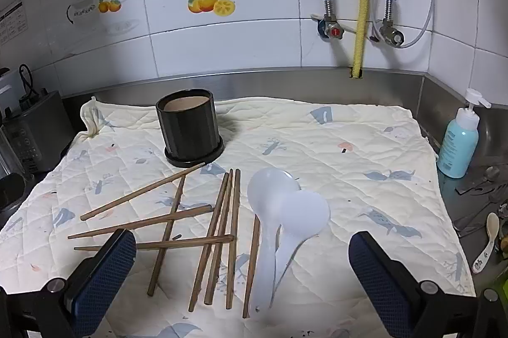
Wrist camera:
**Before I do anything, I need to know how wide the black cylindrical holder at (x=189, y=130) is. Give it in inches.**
4 inches or so.

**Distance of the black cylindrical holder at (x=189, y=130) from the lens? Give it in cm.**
It's 42 centimeters away.

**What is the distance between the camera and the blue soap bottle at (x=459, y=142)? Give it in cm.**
Somewhere near 32 centimeters.

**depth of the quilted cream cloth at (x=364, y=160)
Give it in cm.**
Estimated at 42 centimeters.

